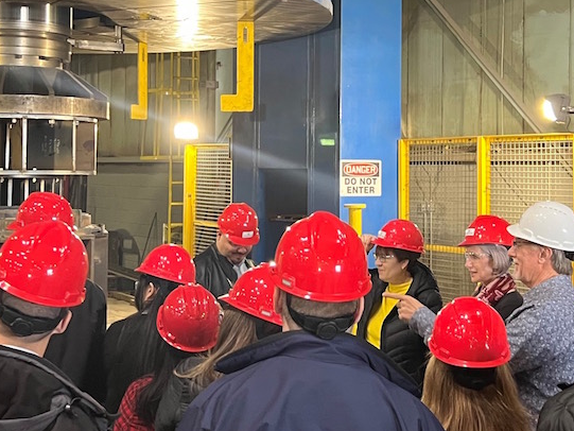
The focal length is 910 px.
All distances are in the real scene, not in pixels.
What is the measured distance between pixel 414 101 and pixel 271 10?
320 inches

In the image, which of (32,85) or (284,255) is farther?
(32,85)

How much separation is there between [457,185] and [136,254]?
6.52 meters

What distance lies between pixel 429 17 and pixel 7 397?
12.1 metres

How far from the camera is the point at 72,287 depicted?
277 cm

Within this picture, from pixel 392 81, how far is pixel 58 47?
277 centimetres

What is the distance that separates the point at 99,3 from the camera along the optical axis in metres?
5.78

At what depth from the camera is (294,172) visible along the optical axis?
7.66 metres

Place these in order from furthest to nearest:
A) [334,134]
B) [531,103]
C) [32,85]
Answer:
[531,103] > [334,134] > [32,85]

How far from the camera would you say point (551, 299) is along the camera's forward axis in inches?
147

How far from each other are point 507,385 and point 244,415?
3.53 feet

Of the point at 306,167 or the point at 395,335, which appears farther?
the point at 306,167

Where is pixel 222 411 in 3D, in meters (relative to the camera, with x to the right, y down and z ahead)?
(-0.15, 0.44, 2.03)

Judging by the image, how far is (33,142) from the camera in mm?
5678

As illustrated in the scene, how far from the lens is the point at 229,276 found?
5579 mm

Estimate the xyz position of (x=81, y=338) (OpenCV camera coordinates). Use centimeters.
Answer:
(-93, 56, 409)

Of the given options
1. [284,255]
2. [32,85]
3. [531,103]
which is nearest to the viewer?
[284,255]

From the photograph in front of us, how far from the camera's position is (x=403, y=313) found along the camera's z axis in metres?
4.10

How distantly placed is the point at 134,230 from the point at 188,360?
13.2 meters

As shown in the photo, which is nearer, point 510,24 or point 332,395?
point 332,395

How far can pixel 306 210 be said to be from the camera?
24.6ft

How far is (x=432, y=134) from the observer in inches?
535

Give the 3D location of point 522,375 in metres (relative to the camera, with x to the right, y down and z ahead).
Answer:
(0.95, 0.65, 3.71)
